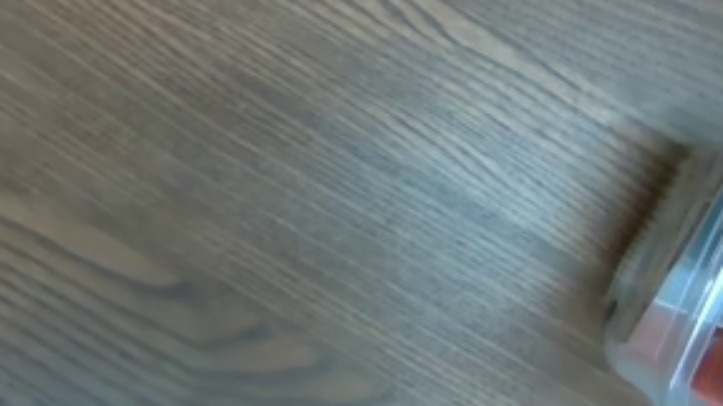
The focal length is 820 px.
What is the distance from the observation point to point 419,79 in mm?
359

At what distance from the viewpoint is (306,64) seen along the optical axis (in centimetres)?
35.6

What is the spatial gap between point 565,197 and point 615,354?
6.9 centimetres

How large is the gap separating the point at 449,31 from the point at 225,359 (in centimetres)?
17.2

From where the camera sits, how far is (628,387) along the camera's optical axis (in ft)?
1.202

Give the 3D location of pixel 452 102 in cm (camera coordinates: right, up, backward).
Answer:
(4.0, 4.5, -35.9)

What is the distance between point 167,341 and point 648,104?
23.5 cm

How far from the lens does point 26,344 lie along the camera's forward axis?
0.353 metres

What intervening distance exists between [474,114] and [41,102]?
0.616ft

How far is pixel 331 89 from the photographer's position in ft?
1.171

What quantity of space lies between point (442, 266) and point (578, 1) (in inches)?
5.26

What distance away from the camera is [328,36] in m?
0.356

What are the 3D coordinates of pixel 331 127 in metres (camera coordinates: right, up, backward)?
(-0.013, 0.033, -0.357)

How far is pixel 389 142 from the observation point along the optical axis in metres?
0.358

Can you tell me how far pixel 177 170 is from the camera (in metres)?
0.355

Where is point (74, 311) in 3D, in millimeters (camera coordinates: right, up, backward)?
(-121, -45, -354)

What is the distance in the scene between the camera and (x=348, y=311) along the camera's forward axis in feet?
1.178

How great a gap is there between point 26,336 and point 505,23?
24.6 centimetres
